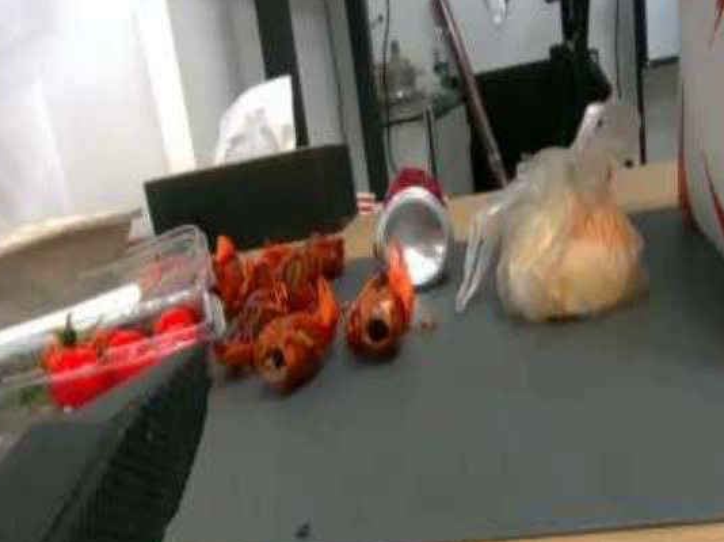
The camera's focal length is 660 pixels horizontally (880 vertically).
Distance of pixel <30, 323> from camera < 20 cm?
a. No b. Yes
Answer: a. No
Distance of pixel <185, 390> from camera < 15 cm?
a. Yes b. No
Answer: a. Yes
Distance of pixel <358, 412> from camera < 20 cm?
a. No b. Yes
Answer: a. No
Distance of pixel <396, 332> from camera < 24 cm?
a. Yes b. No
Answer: b. No
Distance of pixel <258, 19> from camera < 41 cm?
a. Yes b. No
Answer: b. No
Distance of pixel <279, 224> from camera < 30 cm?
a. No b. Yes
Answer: a. No
